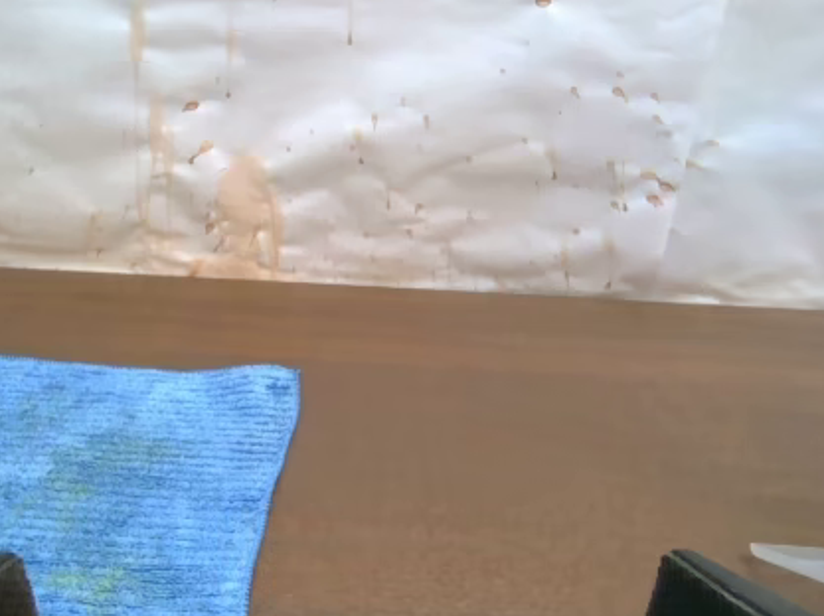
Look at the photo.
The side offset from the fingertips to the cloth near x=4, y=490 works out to 0.19 metres left.
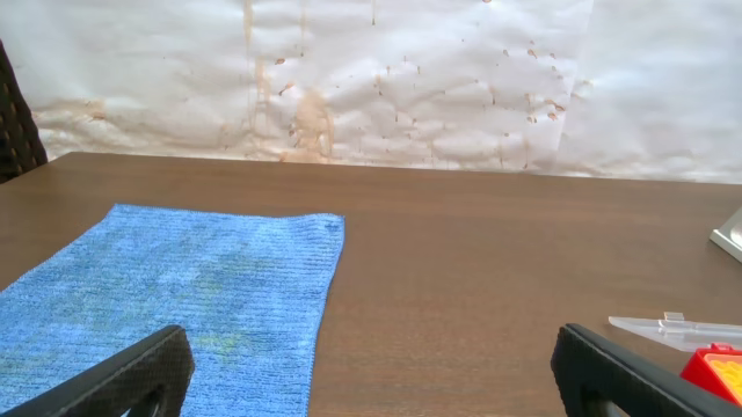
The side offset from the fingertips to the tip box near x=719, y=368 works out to 0.21 metres right.
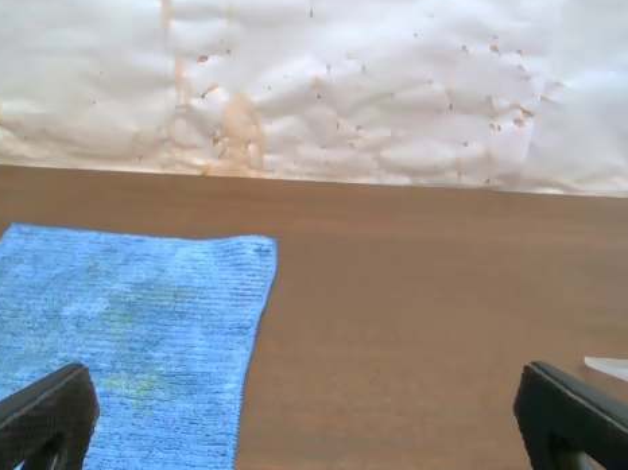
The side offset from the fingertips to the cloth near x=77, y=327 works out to 0.18 metres left.
